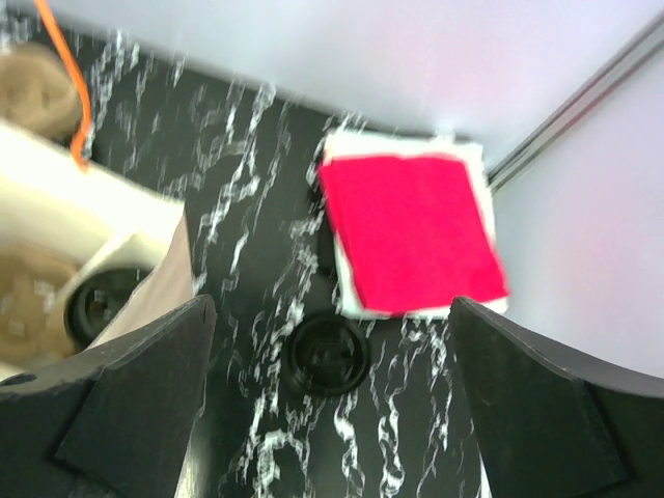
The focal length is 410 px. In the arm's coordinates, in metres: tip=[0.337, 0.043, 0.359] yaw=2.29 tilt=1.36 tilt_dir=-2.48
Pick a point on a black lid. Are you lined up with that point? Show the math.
Black lid: pixel (326, 358)
Spot straight below the gripper: (249, 413)
Error right in the picture ≈ 0.072 m
Error up in the picture ≈ 0.050 m
Picture right, in the arm's axes = (cos(yaw), sin(yaw)) = (cos(2.29), sin(2.29)) = (-0.659, 0.752)
Picture up, in the arm's axes = (-sin(yaw), cos(yaw)) = (-0.752, -0.659)
Move = error right × picture right + error up × picture up = 0.072 × (-0.659, 0.752) + 0.050 × (-0.752, -0.659) = (-0.085, 0.021) m
New position = tip + move = (0.337, 0.043) + (-0.085, 0.021) = (0.252, 0.064) m
Length of the move = √((-0.085)² + 0.021²) = 0.088 m
Lined up (within 0.02 m)? 0.088 ≥ 0.02, so no
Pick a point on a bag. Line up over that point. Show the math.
Bag: pixel (75, 223)
Spot straight below the gripper: (249, 413)
Error right in the picture ≈ -0.162 m
Error up in the picture ≈ 0.118 m
Picture right, in the arm's axes = (cos(yaw), sin(yaw)) = (cos(2.29), sin(2.29)) = (-0.659, 0.752)
Picture up, in the arm's axes = (-sin(yaw), cos(yaw)) = (-0.752, -0.659)
Move = error right × picture right + error up × picture up = -0.162 × (-0.659, 0.752) + 0.118 × (-0.752, -0.659) = (0.018, -0.200) m
New position = tip + move = (0.337, 0.043) + (0.018, -0.200) = (0.355, -0.157) m
Length of the move = √(0.018² + (-0.200)²) = 0.201 m
Already lined up (within 0.02 m)? 0.201 ≥ 0.02, so no
